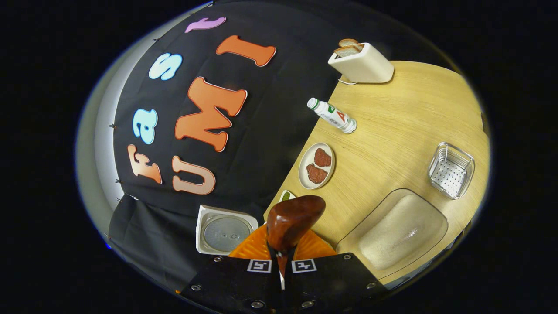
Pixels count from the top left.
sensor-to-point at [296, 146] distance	813mm
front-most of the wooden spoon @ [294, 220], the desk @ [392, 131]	The wooden spoon
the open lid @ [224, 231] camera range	389mm
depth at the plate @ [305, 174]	621mm
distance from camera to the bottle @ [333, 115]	388mm
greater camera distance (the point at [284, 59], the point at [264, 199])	The point at [264, 199]
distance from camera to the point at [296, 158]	852mm
